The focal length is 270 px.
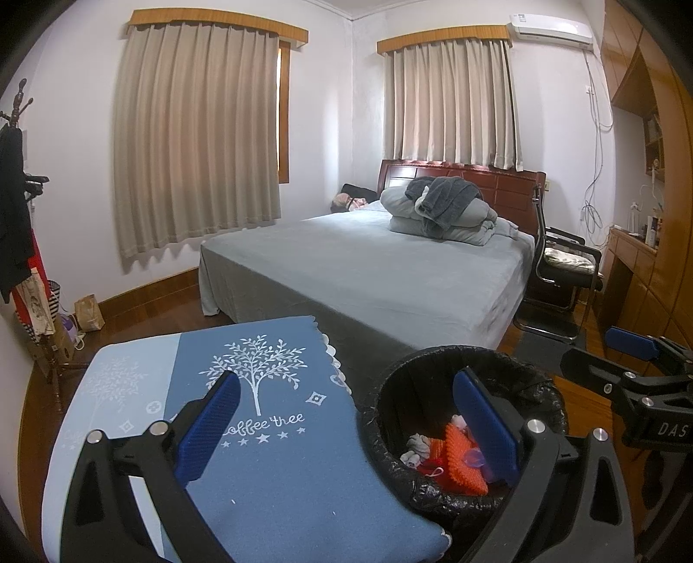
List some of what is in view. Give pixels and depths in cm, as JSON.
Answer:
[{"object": "cloth", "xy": [269, 433], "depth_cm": 33.0}]

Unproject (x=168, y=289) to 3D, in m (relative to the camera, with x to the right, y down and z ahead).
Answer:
(-1.487, -0.045, 1.865)

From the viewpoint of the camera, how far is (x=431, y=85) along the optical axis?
6.354 ft

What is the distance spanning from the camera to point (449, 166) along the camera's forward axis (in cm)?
219.9

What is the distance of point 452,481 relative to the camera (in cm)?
31.6

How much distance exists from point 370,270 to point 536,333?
1181 millimetres

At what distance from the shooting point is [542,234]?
1.23 m

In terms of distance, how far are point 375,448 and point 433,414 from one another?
0.687 ft

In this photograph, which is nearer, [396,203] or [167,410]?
[167,410]

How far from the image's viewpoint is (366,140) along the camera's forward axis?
2778 mm

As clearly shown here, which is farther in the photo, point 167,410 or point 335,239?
point 335,239

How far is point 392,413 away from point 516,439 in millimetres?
375

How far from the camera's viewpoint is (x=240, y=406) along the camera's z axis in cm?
37.3

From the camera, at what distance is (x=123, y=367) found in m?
0.41

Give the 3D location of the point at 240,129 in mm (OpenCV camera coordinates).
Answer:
(-912, -1427, 1824)

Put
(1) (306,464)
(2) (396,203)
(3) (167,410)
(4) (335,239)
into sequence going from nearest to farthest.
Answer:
(1) (306,464)
(3) (167,410)
(4) (335,239)
(2) (396,203)

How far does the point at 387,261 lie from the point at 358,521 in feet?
3.30

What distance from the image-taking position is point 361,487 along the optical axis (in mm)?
258
